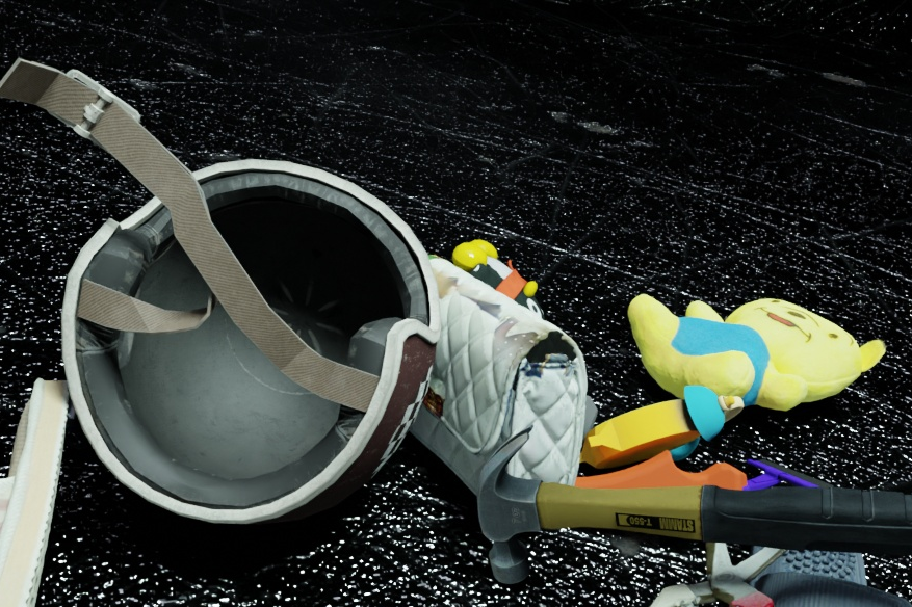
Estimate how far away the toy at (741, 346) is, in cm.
87.6
